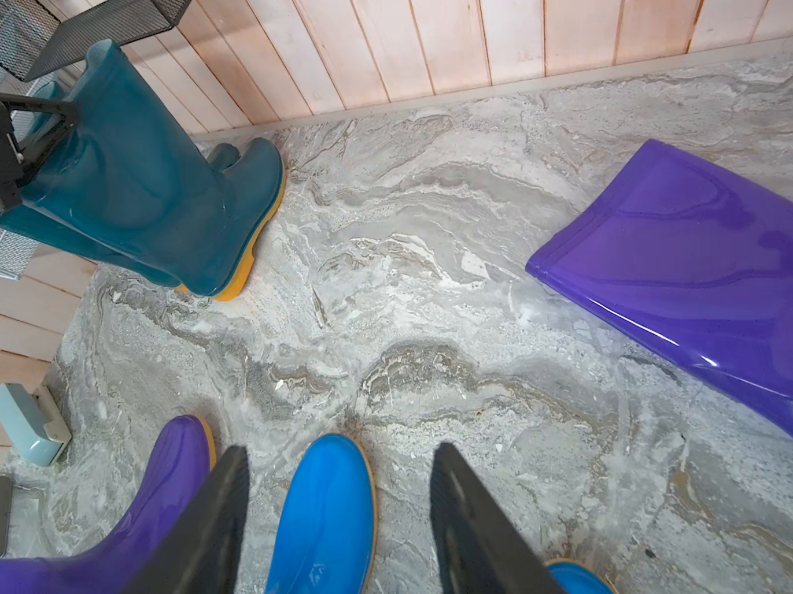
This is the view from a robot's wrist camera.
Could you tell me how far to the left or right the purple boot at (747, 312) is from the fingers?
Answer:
276 millimeters right.
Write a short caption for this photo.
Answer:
Colourful rubber boots on a marbled floor
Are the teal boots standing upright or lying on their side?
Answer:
Standing upright
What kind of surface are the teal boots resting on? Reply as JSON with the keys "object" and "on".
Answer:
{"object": "teal boots", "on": "grey marbled floor"}
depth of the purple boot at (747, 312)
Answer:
266 millimeters.
